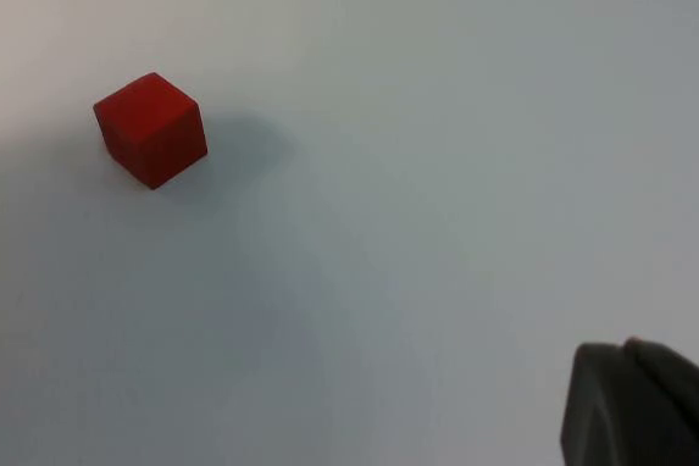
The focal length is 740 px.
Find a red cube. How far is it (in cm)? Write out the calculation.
Position in the image: (151, 128)
Endpoints: (125, 86), (181, 171)
Size in the image = sqrt((181 - 125)^2 + (171 - 86)^2) = 102 px
True size: about 6.7 cm
Depth = focal length * true size / size in the image = 740 * 6.7 / 102 = 48.6 cm
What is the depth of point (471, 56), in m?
0.599
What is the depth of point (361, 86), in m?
0.577
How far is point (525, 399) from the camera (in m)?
0.408
